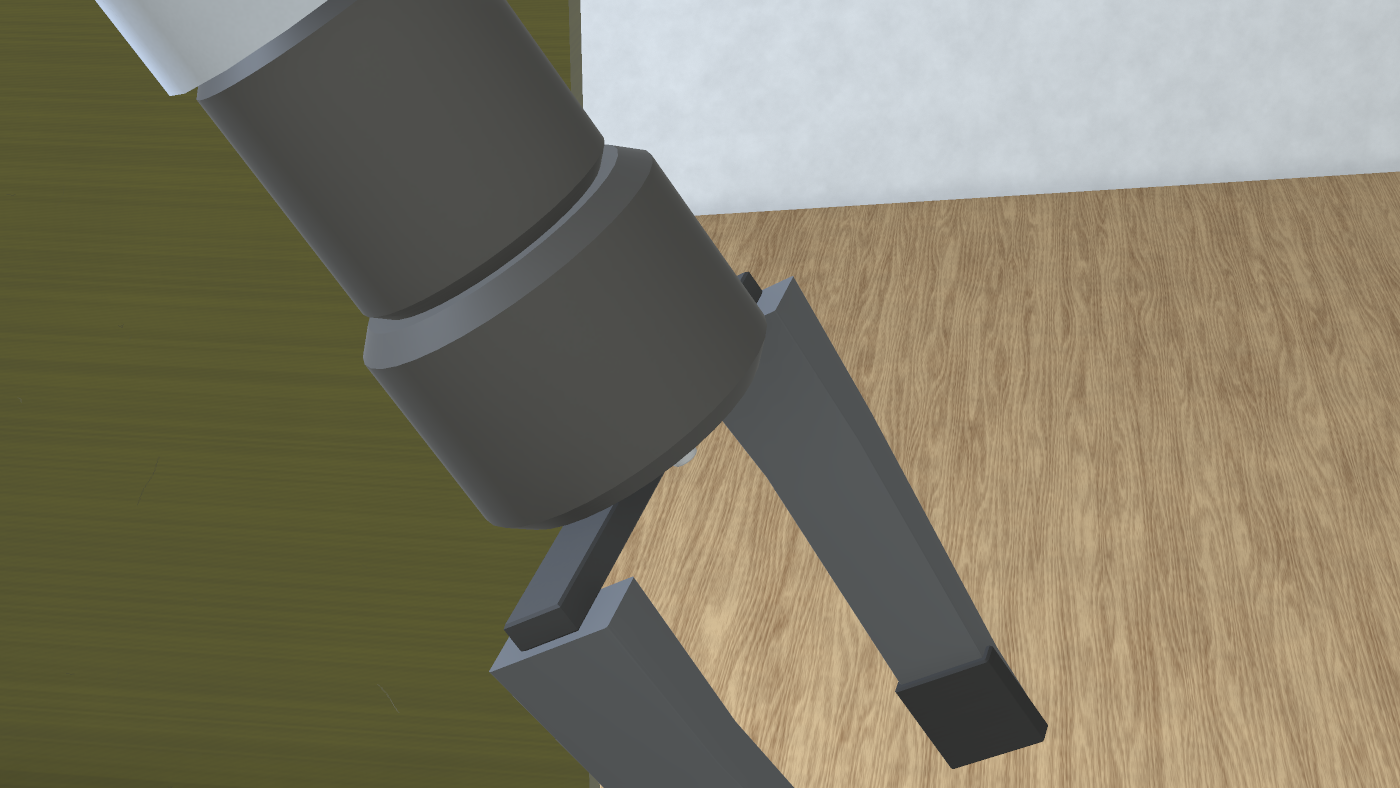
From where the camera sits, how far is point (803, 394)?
45.8cm

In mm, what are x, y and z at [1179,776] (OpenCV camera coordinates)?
(454, 362, 2161)

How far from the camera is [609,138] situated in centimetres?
372.0

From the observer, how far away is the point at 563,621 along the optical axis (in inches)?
14.78

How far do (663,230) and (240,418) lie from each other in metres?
0.444

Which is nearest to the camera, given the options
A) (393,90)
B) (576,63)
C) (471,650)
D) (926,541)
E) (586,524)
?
(393,90)

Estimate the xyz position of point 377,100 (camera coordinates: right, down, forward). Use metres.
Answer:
(-0.052, -0.048, 0.370)

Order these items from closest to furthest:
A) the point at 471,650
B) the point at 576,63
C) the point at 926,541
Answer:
the point at 926,541 → the point at 576,63 → the point at 471,650

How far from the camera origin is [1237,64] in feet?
12.734

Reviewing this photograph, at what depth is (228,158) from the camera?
2.526 feet

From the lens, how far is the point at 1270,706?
7.489 feet

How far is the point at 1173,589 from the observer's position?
2522 millimetres

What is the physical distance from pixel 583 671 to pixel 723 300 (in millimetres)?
70

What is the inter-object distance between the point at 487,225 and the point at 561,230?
13 millimetres

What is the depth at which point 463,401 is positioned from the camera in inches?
15.25

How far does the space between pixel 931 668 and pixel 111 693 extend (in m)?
0.468

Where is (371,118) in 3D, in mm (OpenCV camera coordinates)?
(-53, -45, 371)

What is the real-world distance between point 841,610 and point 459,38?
2.134 meters

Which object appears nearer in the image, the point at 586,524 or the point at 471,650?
the point at 586,524

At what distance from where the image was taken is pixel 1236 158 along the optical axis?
3946 millimetres

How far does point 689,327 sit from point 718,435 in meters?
2.541

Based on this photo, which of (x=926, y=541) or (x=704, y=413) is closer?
(x=704, y=413)
